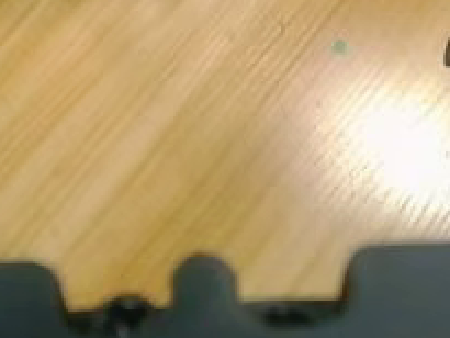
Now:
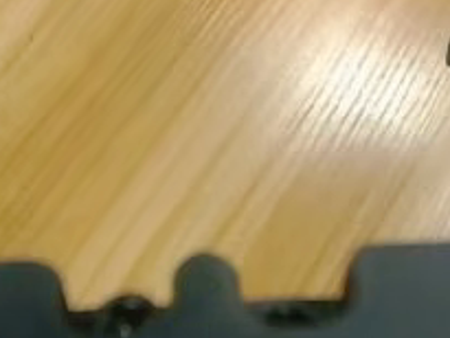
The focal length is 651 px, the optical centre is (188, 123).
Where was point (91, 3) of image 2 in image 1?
[193, 141]
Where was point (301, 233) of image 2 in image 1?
out of view
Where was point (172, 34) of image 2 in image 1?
[262, 172]
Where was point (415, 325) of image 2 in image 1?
on the gripper
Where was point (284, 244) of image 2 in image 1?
out of view
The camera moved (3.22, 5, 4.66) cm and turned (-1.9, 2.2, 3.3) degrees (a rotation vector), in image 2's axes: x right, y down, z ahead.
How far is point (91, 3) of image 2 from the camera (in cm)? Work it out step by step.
In image 1: (193, 141)
Lens distortion: small
With the camera's turn undone = (193, 141) rotated by (1.9, -2.2, -3.3) degrees = (168, 120)
Shift in y = 120 - 3 = 117 px
Pixels from centre = 120 - 123 = -3 px
Depth = (focal length · move down - pixels from centre · move ahead) / shift = (651 · 5 - (-3) · 4.66) / 117 = (3255 - (-13.98)) / 117 = 3268.98 / 117 = 27.9 cm
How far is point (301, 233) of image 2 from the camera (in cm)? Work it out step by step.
In image 1: out of view, so can't triangulate
Depth ≈ 26.2 cm
